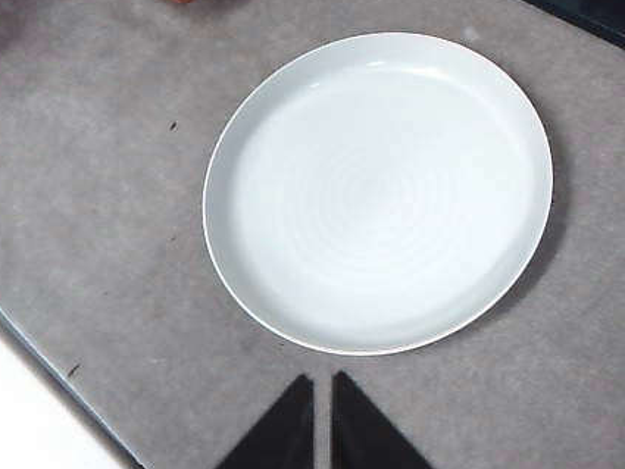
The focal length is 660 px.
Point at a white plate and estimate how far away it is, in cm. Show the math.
Location: (377, 193)
Endpoints: (203, 194), (550, 194)
Size in pixels = 550 - 203 = 347 px
Actual size ≈ 18.5 cm
Depth = focal length × actual size / size in pixels = 660 × 18.5 / 347 = 35.2 cm
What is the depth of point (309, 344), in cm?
32.8
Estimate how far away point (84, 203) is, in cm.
41.4
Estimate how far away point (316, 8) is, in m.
0.421
